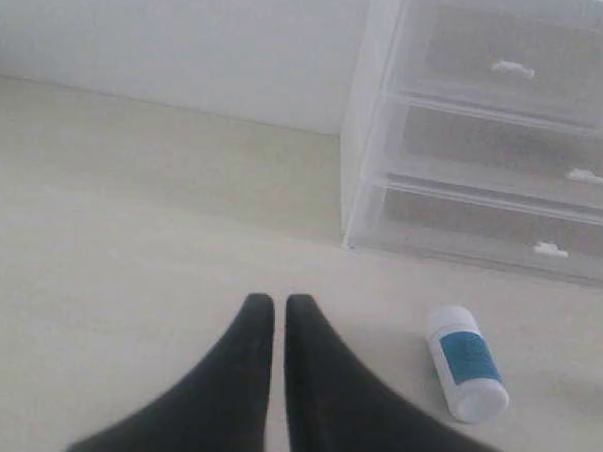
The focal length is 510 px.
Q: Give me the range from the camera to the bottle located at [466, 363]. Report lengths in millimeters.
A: Looks like 331 millimeters.
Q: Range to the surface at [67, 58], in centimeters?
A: Roughly 65.3 centimeters.
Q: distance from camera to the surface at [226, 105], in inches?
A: About 26.4 inches from the camera.
